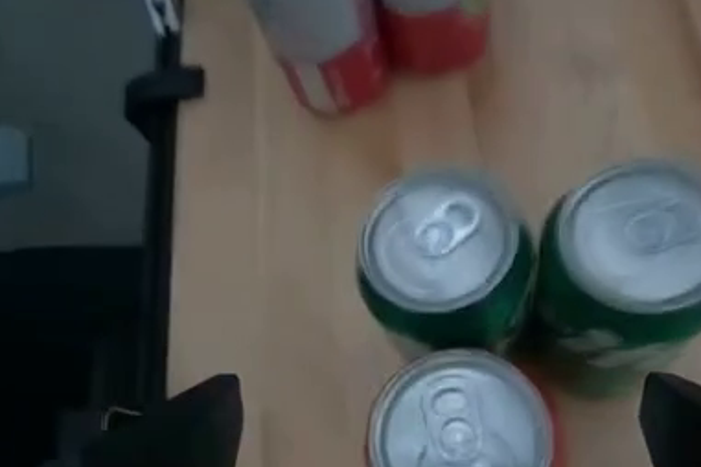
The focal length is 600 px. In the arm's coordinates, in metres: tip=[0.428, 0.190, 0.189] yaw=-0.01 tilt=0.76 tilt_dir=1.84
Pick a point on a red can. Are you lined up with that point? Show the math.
Red can: at (460, 455)
Going straight down, the gripper lands at: (475, 446)
Gap right in the image ≈ -0.005 m
Gap up in the image ≈ -0.002 m
Image right, in the arm's axes = (cos(yaw), sin(yaw)) = (cos(-0.01), sin(-0.01)) = (1.000, -0.010)
Image up, in the arm's axes = (-sin(yaw), cos(yaw)) = (0.010, 1.000)
Move = gap right × image right + gap up × image up = -0.005 × (1.000, -0.010) + (-0.002) × (0.010, 1.000) = (-0.005, -0.002) m
Target = tip + move = (0.428, 0.190) + (-0.005, -0.002) = (0.423, 0.188) m
Length of the move = √((-0.005)² + (-0.002)²) = 0.005 m
Lined up (within 0.02 m)? 0.005 < 0.02, so yes
